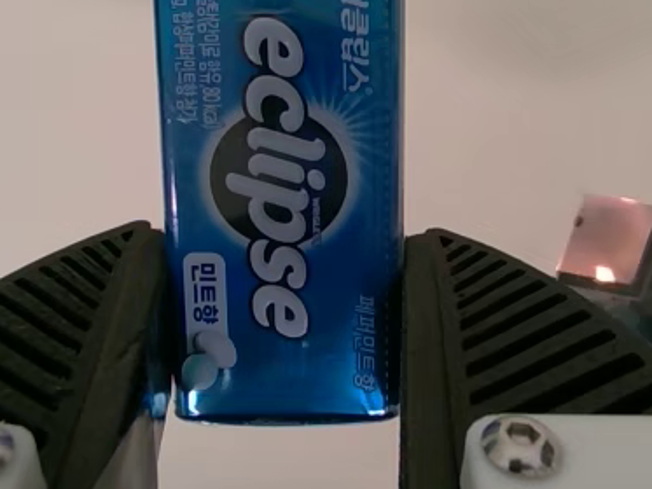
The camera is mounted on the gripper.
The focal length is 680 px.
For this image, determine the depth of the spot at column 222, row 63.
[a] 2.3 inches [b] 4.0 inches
[b]
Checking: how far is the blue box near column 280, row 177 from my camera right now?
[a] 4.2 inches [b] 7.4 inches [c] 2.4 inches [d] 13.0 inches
[a]
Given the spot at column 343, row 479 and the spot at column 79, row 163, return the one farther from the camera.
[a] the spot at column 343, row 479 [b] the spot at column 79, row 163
[a]
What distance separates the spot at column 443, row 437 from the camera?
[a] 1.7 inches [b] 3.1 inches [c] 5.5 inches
[b]
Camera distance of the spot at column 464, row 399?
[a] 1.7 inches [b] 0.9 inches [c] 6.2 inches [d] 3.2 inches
[d]
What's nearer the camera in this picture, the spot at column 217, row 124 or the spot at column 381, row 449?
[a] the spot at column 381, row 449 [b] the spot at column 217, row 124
[b]
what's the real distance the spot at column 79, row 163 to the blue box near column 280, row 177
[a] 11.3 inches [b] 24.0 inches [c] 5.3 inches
[c]
